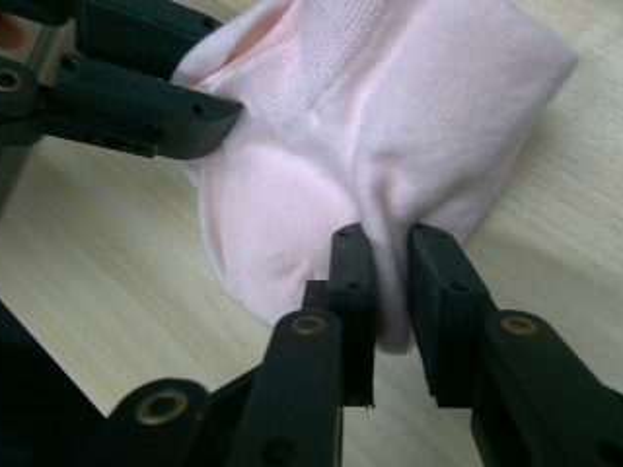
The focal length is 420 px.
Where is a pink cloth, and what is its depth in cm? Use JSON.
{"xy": [394, 92], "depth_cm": 7.9}
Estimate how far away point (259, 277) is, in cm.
10.0
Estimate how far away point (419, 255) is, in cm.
8.0
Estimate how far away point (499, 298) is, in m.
0.108
